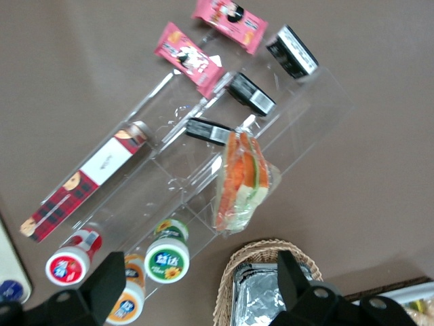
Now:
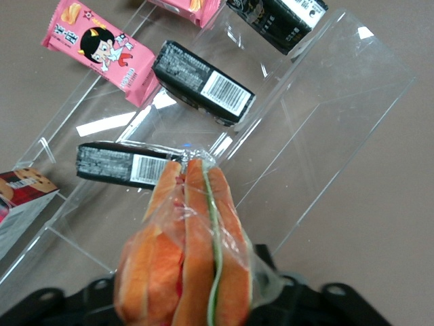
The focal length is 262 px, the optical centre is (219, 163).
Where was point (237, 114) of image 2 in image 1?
[266, 112]
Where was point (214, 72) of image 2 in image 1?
[258, 90]
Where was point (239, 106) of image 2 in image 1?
[267, 109]
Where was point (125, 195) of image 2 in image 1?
[182, 147]
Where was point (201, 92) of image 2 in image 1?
[250, 99]
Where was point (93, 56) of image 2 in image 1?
[183, 63]
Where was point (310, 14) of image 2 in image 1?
[309, 66]
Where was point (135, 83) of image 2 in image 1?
[206, 82]
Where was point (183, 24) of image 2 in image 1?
[232, 42]
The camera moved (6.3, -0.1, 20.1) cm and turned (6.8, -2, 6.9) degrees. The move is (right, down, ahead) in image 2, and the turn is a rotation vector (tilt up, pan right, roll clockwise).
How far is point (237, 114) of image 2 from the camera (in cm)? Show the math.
Same point in image 1: (266, 112)
Lens distortion: small
With the camera's turn undone = (266, 112) rotated by (-6.8, 2, -6.9) degrees = (270, 138)
Shift in x = 270 − 237 = 33 px
Pixels from centre = 270 − 219 = 51 px
Depth = (focal length × move right − pixels from centre × move ahead) / shift = (262 × 6.3 − 51 × 20.1) / 33 = (1650.6 − 1025.1) / 33 = 625.5 / 33 = 19.0 cm
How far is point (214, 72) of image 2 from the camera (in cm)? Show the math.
Same point in image 1: (258, 90)
Lens distortion: small
With the camera's turn undone = (258, 90) rotated by (-6.8, 2, -6.9) degrees = (259, 118)
Shift in y = 118 − 72 = 46 px
Pixels from centre = 118 − 163 = -45 px
Depth = (focal length × move down − pixels from centre × move ahead) / shift = (262 × (-0.1) − (-45) × 20.1) / 46 = (-26.2 − (-904.5)) / 46 = 878.3 / 46 = 19.1 cm
